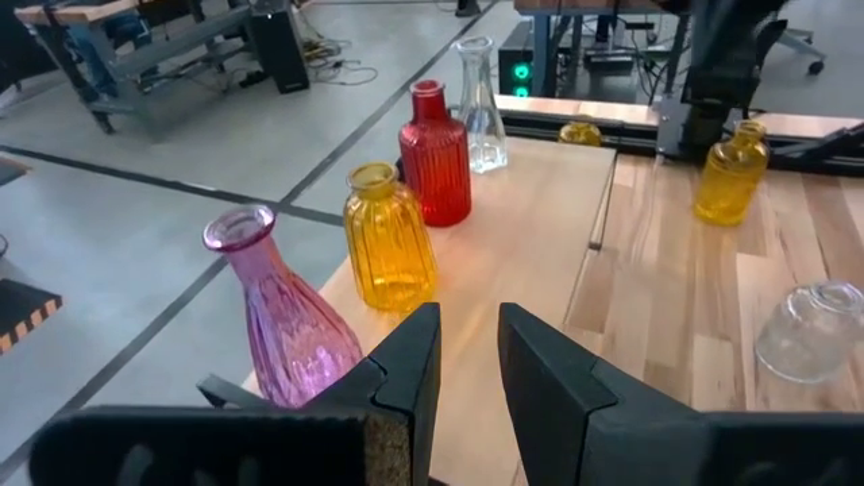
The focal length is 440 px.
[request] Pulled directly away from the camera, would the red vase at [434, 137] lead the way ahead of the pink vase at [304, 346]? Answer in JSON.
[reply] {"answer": "yes"}
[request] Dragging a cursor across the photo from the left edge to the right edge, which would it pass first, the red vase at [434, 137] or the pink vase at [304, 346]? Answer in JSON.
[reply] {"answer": "the pink vase"}
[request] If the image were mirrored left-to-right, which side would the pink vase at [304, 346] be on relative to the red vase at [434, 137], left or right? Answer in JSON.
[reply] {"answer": "right"}
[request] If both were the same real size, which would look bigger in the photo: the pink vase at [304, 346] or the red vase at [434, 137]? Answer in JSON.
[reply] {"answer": "the pink vase"}
